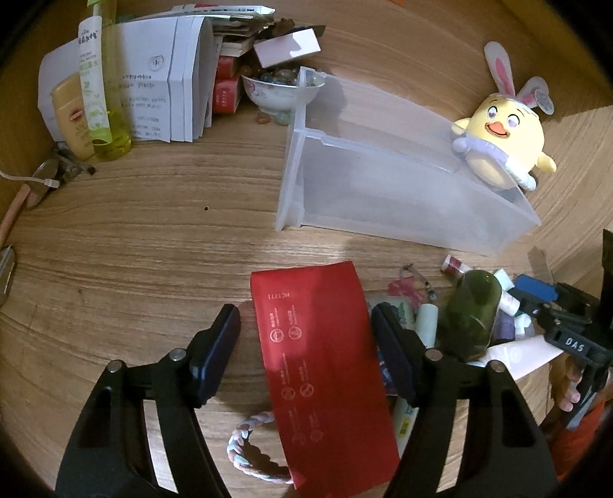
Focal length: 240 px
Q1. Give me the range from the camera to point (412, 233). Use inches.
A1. Approximately 7 in

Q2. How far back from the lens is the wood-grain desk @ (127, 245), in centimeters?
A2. Approximately 13 cm

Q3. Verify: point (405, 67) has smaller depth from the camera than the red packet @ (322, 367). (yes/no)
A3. No

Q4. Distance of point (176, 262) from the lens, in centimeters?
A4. Approximately 13 cm

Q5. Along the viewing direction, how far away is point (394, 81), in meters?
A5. Approximately 0.29 m

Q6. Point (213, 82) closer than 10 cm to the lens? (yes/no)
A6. No

